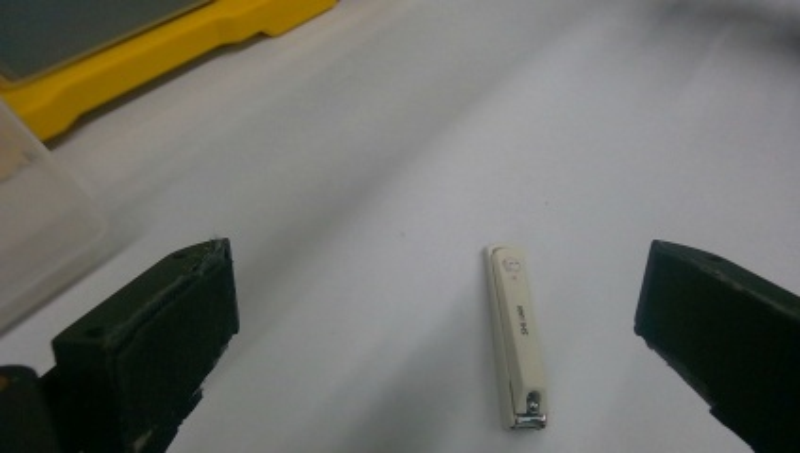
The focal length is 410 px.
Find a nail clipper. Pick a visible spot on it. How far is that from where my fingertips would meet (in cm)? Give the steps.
Where the fingertips would meet: pixel (435, 253), depth: about 11.4 cm
Nail clipper: pixel (514, 340), depth: about 14.6 cm
Forward = object depth - fingertip depth = 14.6 - 11.4 = 3.2 cm
Right of the fingertips: about 3.1 cm
Down from the fingertips: about 3.3 cm
Straight-line distance = sqrt(forward^2 + right^2 + down^2) = sqrt(3.2^2 + 3.1^2 + 3.3^2) = 5.5 cm
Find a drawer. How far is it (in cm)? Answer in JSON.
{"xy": [38, 234], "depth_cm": 16.0}
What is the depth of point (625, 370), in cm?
15.9
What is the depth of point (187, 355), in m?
0.070
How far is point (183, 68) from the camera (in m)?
0.220
